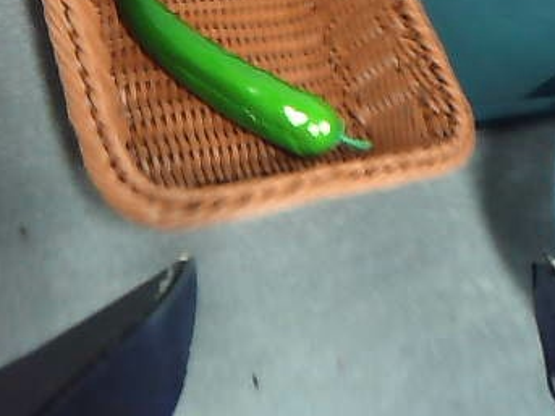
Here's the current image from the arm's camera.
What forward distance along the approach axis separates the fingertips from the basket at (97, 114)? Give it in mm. roughly 173 millimetres
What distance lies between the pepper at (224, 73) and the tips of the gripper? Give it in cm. roughly 24.8 centimetres
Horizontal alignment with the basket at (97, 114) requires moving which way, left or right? left
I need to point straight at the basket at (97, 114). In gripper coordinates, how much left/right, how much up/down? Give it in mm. left 112 millimetres; down 28 millimetres
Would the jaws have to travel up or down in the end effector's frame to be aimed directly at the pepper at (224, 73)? down
